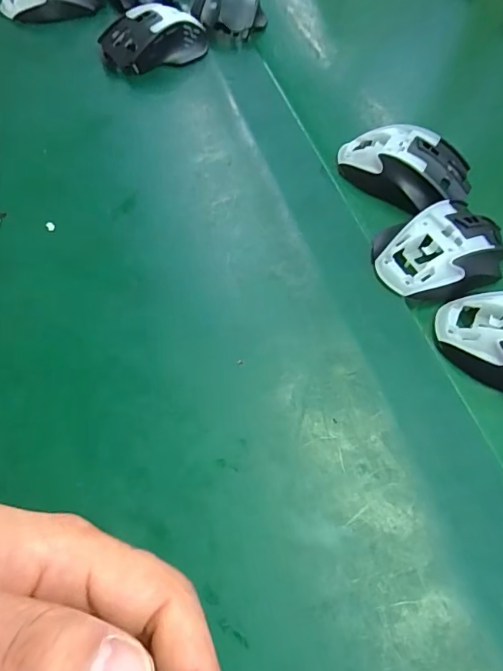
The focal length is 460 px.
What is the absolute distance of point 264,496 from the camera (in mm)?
265

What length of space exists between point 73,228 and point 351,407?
0.254 m

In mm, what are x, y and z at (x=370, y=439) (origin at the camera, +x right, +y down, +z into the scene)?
(74, 65, 285)

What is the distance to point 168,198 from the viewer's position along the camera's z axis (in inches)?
15.08

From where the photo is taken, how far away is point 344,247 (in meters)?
0.363

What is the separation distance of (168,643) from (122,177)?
35.2 cm

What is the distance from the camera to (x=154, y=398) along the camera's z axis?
11.59 inches

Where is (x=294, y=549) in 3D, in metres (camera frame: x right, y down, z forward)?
(0.024, 0.118, 0.252)

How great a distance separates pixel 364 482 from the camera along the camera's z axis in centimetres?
27.1

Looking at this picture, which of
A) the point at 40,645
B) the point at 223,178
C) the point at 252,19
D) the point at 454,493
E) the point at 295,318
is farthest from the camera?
the point at 252,19

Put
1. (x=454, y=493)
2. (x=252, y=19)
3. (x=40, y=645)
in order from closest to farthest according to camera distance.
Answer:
(x=40, y=645) < (x=454, y=493) < (x=252, y=19)

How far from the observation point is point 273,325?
1.065 ft

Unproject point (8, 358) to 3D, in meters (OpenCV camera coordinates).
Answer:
(-0.160, 0.015, 0.300)

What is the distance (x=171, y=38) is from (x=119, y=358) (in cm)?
34.5

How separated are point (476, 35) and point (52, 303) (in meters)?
0.774

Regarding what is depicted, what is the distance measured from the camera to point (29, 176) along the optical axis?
385 mm

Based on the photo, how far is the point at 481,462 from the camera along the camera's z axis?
28.0cm

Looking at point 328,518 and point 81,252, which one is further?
point 81,252

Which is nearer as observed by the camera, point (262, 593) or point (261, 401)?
point (262, 593)

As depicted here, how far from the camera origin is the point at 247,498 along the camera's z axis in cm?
26.4

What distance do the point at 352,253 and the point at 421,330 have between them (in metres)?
0.080

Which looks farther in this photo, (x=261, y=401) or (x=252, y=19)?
(x=252, y=19)

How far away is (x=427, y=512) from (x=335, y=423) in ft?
0.235
